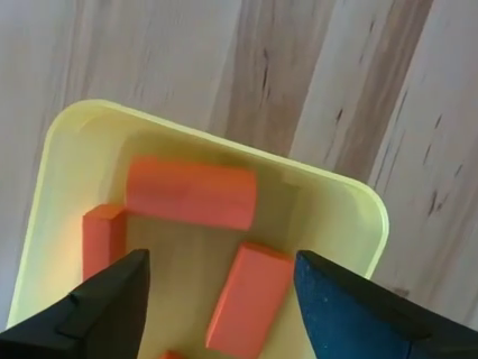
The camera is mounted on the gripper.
alignment move for the orange block at (258, 281)?
a. 0.021 meters to the right and 0.041 meters down
b. 0.021 meters to the right and 0.041 meters up
c. 0.021 meters to the left and 0.041 meters up
d. 0.021 meters to the left and 0.041 meters down
a
how much to nudge the hand left or right for the yellow tray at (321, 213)
a. 0.057 meters to the left
b. 0.057 meters to the right
b
Distance from the jaw tips to the yellow tray along the approach axis?
a. 0.085 meters
b. 0.049 meters
a
What's the depth of the orange block at (258, 281) in this frame?
a. 0.179 meters
b. 0.351 meters
a
